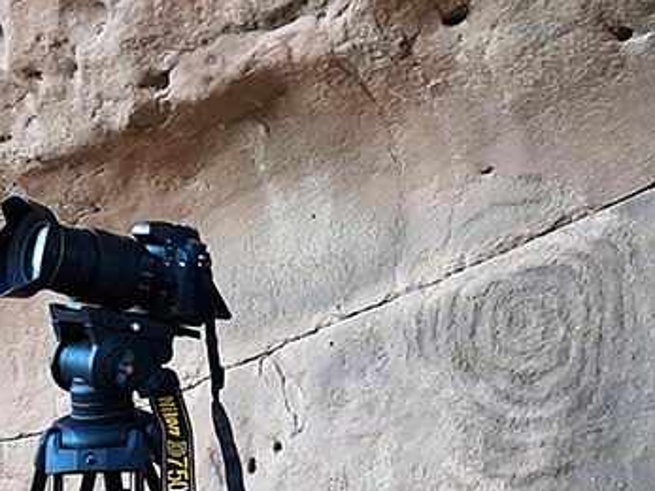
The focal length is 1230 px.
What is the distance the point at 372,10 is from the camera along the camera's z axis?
1305 millimetres

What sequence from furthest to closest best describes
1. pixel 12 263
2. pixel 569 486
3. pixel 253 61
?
pixel 253 61
pixel 569 486
pixel 12 263

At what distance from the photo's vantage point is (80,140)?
5.02ft

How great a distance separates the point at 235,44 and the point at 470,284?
387mm

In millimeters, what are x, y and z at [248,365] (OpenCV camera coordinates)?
(-94, 142, 1456)

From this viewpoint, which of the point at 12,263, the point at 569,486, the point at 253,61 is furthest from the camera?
the point at 253,61

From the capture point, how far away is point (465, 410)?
1.26 m

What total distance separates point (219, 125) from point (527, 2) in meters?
0.41

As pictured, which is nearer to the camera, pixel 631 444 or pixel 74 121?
pixel 631 444

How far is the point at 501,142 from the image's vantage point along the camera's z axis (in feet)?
4.25

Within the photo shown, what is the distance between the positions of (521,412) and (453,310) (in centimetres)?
13

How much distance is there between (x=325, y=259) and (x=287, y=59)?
0.23 metres

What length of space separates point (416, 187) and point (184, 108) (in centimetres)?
30

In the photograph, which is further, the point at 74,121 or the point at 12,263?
the point at 74,121

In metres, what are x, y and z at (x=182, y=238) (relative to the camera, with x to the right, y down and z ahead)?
(-0.12, -0.01, 1.03)

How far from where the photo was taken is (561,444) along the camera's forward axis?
1.19m

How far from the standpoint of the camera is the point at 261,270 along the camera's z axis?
4.83 ft

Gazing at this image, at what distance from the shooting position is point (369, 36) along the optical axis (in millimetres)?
1323

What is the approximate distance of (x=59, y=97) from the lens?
153 centimetres

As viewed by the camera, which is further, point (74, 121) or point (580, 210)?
point (74, 121)

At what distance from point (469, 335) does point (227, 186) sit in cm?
39

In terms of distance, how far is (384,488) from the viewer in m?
1.29

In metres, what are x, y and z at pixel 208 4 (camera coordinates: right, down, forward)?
(-0.14, -0.28, 1.42)
